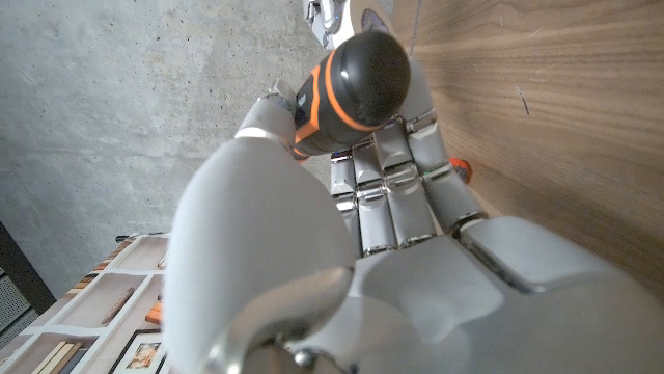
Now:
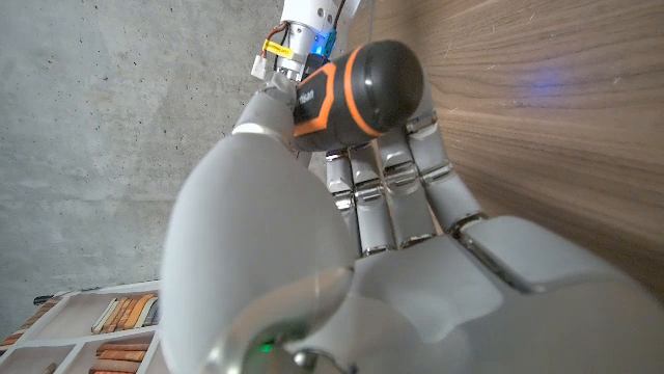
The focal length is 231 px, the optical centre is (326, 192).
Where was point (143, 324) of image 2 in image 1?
hidden
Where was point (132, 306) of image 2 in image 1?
hidden
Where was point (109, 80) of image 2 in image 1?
[161, 40]
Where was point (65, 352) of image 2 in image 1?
[140, 280]
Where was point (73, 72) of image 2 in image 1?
[130, 33]
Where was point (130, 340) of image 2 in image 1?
hidden
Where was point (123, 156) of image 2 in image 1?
[176, 115]
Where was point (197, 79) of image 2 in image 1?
[239, 35]
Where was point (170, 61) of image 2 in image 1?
[213, 17]
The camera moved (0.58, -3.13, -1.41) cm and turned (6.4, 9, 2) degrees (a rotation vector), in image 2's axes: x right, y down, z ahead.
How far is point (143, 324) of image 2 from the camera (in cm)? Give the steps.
Same point in image 1: hidden, so can't triangulate
Estimated depth ~ 61.4 cm
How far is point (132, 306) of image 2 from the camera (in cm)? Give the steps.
Same point in image 1: hidden, so can't triangulate
Estimated depth ~ 67.0 cm
